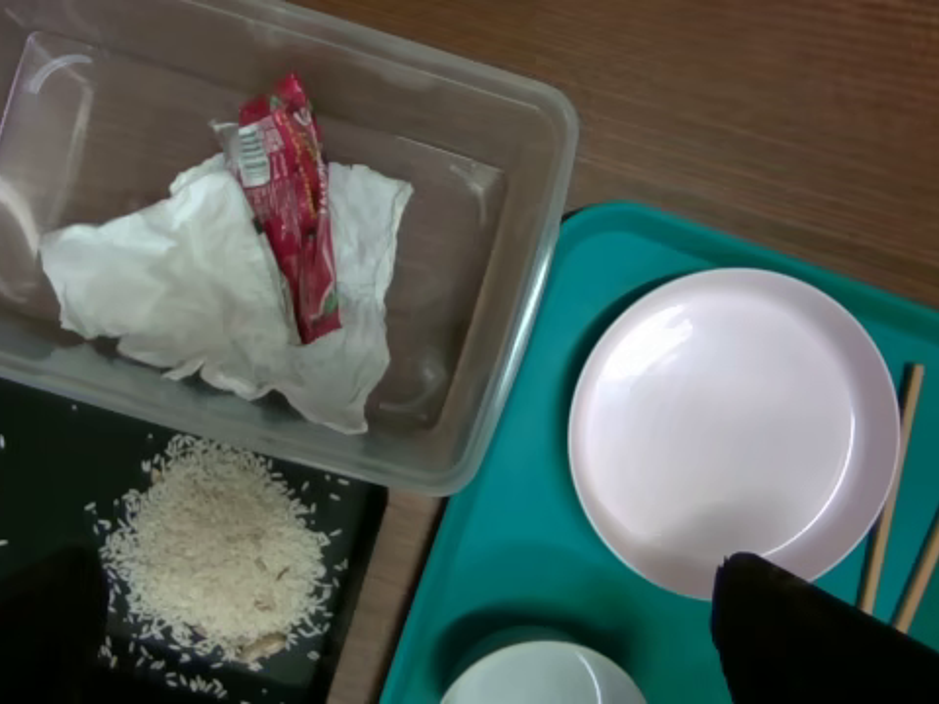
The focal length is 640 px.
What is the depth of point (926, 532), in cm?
37.7
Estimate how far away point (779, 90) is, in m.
0.371
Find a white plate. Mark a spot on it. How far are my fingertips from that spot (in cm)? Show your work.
Where the fingertips would meet: at (407, 579), depth ≈ 9.5 cm
White plate: at (734, 421), depth ≈ 37.1 cm
Forward = object depth - fingertip depth = 37.1 - 9.5 = 27.6 cm
Right of the fingertips ≈ 18.9 cm
Down from the fingertips ≈ 0.6 cm
Total distance = √(forward² + right² + down²) = √(27.6² + 18.9² + 0.6²) = 33.5 cm
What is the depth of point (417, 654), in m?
0.375
